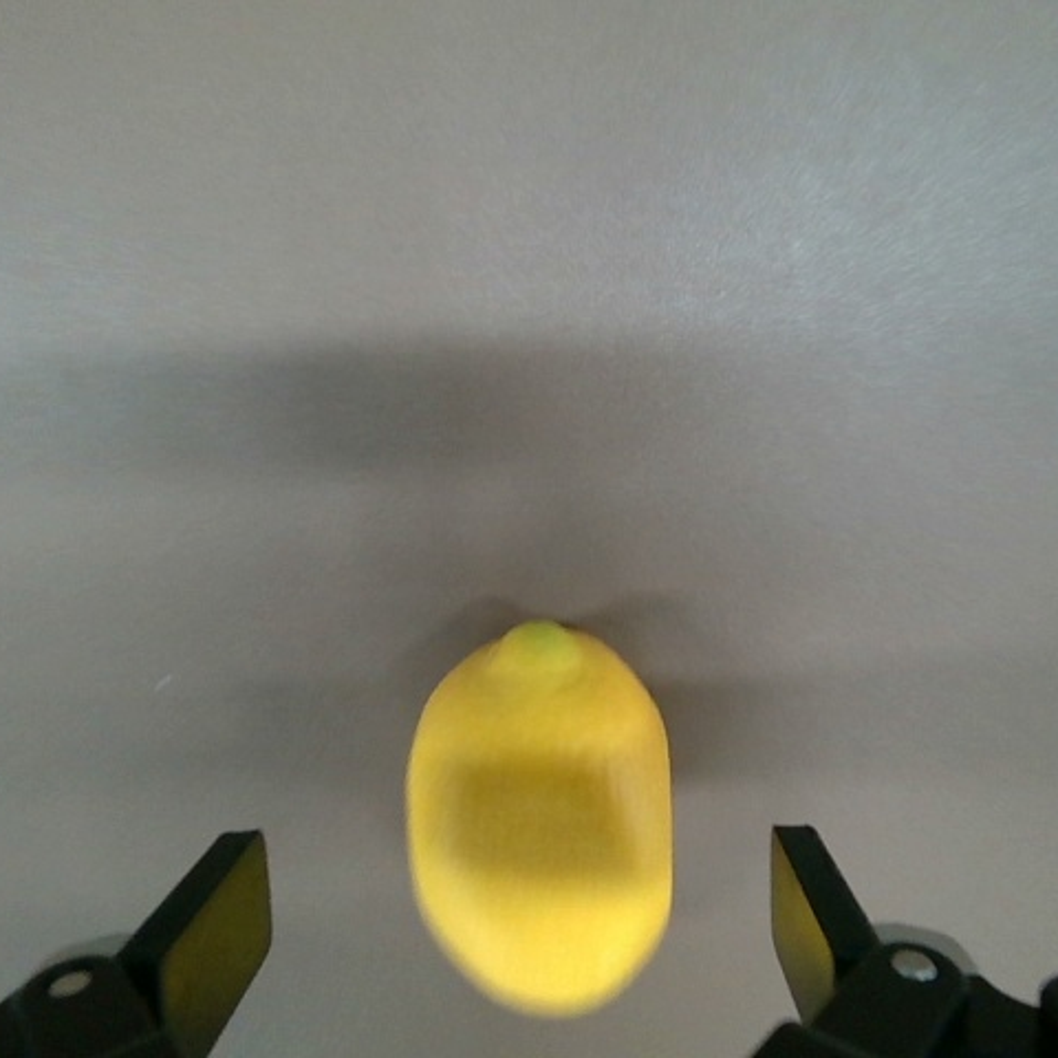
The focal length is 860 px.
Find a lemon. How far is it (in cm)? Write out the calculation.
Position in the image: (538, 759)
Endpoints: (538, 622), (538, 1012)
Span in pixels = 1012 - 622 = 390 px
Real span ≈ 8.8 cm
Distance = focal length * real span / span in pixels = 860 * 8.8 / 390 = 19.4 cm
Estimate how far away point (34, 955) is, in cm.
26.1
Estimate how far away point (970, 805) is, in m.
0.226
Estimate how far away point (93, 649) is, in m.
0.233
